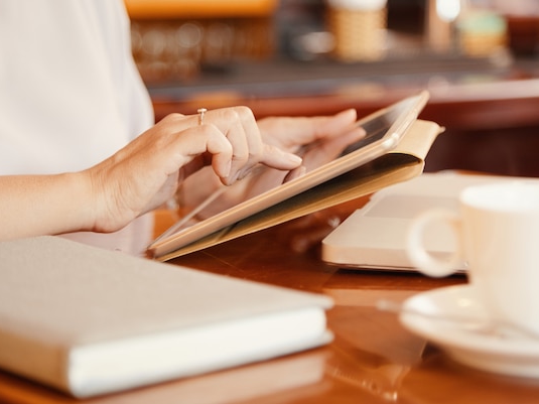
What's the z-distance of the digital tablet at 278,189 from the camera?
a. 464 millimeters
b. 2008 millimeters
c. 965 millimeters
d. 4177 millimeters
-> c.
